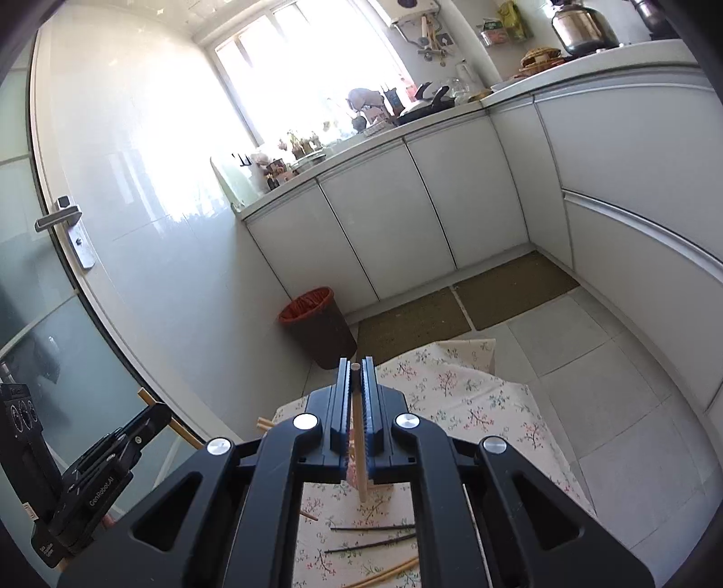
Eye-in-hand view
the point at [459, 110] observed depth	888 millimeters
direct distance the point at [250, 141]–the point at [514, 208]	1642 millimeters
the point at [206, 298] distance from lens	835 millimeters
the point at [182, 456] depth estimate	429 millimeters
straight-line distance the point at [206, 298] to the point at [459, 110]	1199 millimeters
